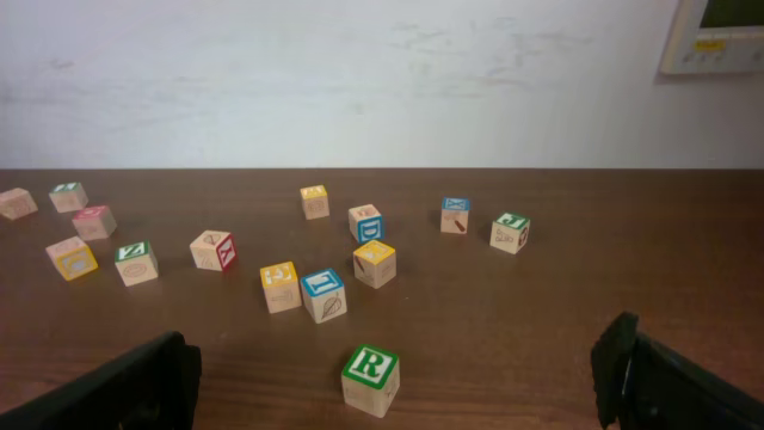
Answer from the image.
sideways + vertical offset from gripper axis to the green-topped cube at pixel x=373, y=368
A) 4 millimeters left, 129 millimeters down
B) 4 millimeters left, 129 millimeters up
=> A
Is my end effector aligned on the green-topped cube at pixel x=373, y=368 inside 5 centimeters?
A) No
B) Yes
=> A
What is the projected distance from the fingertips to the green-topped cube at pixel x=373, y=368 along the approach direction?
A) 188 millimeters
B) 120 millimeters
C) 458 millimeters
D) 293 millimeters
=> B
